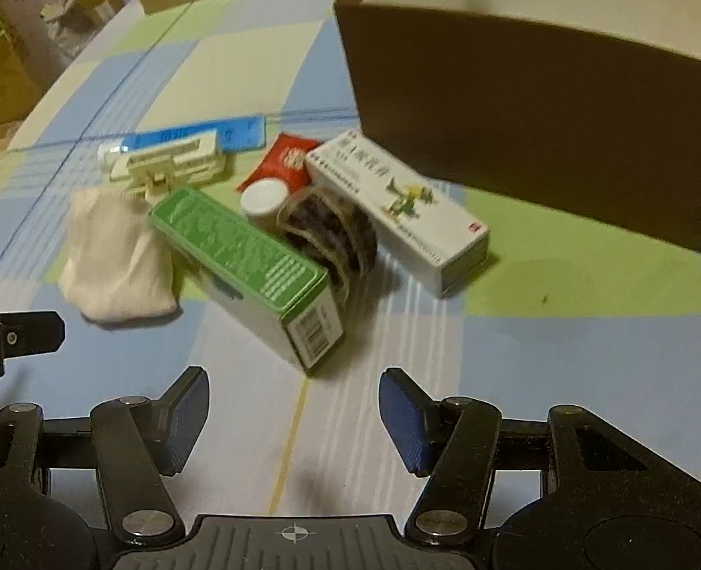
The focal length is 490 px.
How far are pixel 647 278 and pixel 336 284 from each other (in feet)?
0.57

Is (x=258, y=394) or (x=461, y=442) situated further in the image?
(x=258, y=394)

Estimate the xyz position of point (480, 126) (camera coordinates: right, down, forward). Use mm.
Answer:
(73, -86, 262)

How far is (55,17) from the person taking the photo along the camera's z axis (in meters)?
0.94

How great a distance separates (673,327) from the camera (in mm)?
226

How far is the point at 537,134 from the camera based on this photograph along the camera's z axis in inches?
9.73

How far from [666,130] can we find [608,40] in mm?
54

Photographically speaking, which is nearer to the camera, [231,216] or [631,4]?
[231,216]

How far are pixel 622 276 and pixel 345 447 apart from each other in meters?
0.17

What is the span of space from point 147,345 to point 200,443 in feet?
0.24

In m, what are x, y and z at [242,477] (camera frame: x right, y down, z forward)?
(-0.049, 0.092, 0.222)

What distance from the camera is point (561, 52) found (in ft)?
0.66

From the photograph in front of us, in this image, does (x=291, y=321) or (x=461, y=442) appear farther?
(x=291, y=321)

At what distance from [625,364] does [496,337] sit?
6.9cm

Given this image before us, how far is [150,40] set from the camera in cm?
53.5

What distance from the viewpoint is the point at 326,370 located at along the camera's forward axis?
0.821 ft

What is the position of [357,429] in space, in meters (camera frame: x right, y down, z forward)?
(0.004, 0.068, 0.229)

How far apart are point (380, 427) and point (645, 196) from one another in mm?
187

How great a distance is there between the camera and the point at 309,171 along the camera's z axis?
321 mm

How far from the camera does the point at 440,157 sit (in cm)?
29.8

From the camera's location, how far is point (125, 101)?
45.7cm

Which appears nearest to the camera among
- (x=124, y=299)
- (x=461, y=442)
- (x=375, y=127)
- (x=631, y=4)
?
(x=461, y=442)

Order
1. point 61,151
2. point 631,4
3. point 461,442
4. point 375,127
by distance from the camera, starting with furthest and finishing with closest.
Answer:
point 61,151 → point 631,4 → point 375,127 → point 461,442
